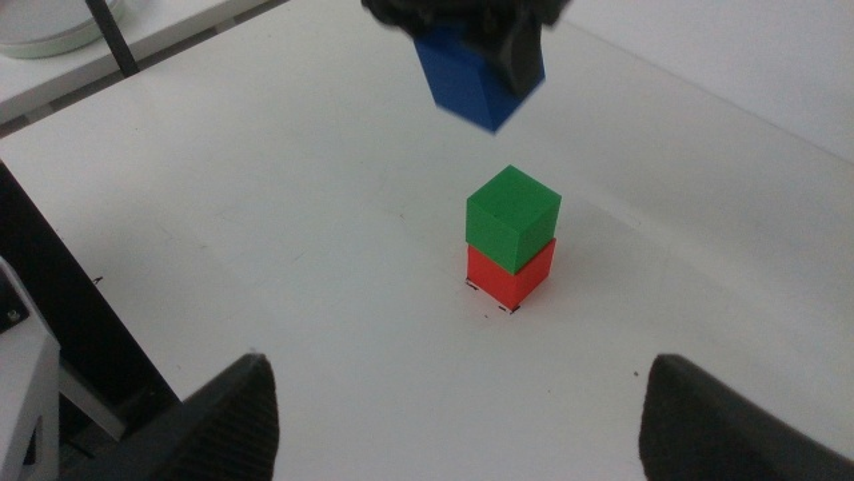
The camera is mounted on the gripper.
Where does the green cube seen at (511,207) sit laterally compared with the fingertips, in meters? Estimate: 0.054 meters right.
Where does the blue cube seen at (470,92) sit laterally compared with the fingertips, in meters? Estimate: 0.017 meters right.
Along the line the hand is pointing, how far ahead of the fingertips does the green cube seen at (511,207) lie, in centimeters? Roughly 31.4 centimeters.
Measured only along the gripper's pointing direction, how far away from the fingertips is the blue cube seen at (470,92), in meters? That'd be 0.235 meters.
